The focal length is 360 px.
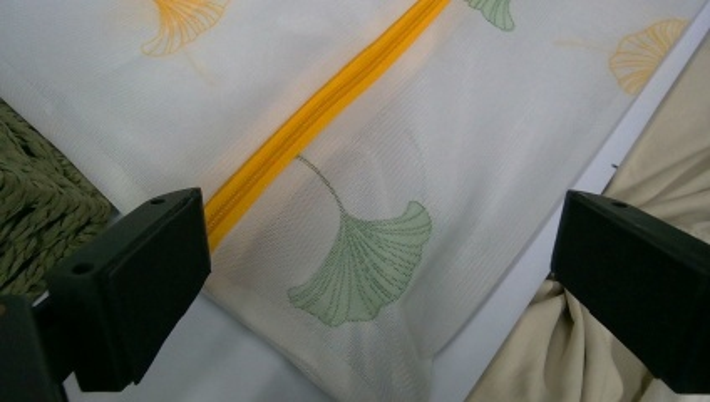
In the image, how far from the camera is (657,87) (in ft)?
0.530

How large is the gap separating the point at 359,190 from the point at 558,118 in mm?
91

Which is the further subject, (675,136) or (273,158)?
(675,136)

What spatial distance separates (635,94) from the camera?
16.0cm

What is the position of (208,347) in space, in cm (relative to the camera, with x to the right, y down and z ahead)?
(-5.1, 5.1, 12.5)

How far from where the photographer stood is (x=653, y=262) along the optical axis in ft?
0.211

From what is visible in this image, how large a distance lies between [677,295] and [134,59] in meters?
0.177

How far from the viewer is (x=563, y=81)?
157 mm

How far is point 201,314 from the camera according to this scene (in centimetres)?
12.7

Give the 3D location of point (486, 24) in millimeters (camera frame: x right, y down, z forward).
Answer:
(57, -77, 158)

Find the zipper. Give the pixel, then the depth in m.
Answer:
(325, 101), 0.144 m

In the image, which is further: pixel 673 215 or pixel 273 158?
pixel 673 215

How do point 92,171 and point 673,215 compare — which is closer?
point 92,171

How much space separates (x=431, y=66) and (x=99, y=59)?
0.131 m

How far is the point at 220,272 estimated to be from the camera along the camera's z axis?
0.423ft

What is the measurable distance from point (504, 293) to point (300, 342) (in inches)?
3.06

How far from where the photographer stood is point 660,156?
0.788 feet

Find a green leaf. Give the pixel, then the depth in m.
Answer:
(360, 258), 0.136 m

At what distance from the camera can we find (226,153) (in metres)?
0.137
